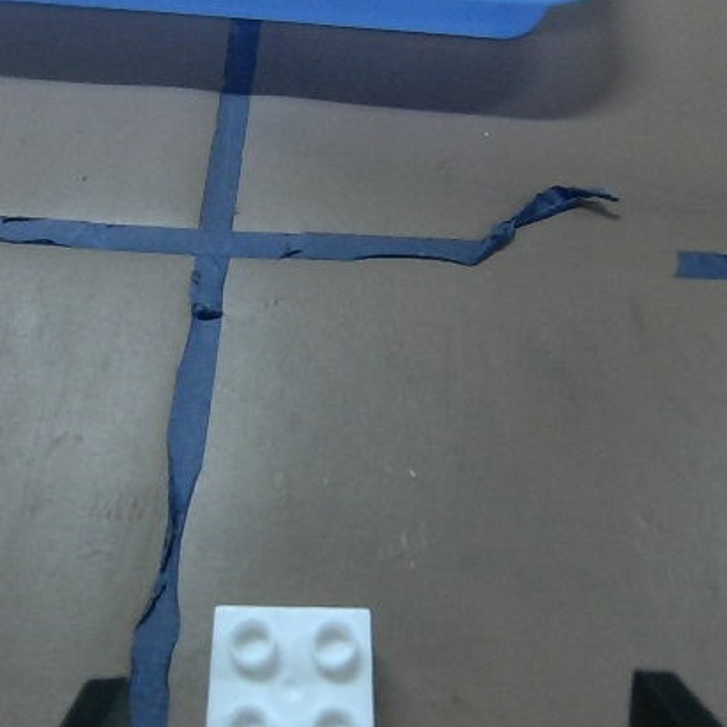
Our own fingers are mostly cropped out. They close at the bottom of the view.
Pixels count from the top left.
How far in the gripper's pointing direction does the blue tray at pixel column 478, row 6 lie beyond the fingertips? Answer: 0.118m.
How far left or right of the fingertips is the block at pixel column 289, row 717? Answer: Left: 0.017m.
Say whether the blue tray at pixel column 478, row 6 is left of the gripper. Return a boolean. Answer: False
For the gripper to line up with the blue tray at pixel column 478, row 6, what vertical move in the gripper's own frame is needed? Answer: Up: 0.175m.
